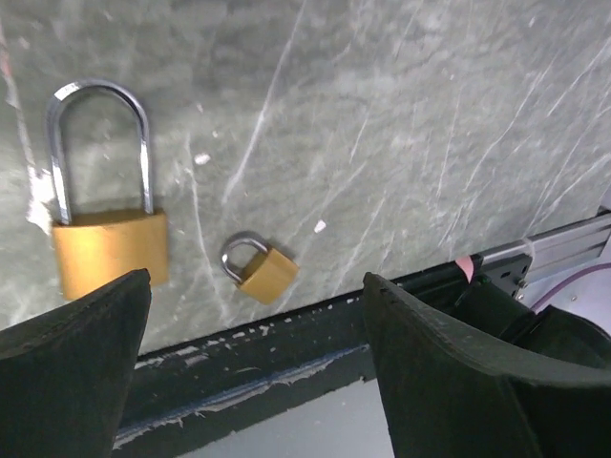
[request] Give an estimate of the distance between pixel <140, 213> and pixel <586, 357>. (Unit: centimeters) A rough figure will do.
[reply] 35 centimeters
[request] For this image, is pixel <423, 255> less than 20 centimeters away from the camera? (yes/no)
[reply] no
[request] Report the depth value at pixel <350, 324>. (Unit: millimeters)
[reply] 379 millimeters
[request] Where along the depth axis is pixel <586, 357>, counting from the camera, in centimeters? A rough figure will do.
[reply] 34 centimeters
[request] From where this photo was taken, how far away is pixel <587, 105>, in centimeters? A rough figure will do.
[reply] 41 centimeters
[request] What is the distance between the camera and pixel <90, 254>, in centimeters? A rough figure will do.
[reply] 20 centimeters
